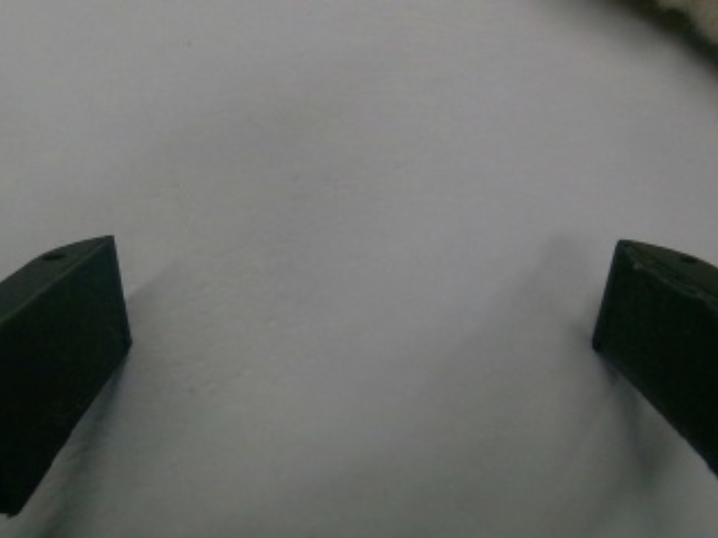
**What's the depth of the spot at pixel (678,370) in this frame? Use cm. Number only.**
7

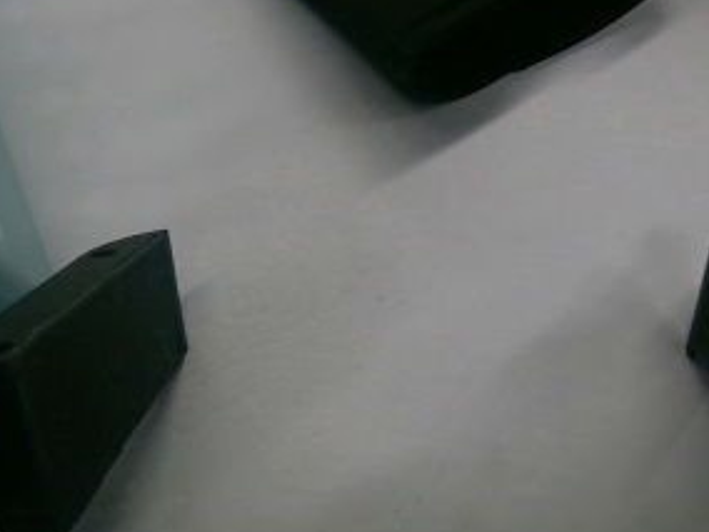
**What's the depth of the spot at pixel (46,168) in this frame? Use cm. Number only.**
12

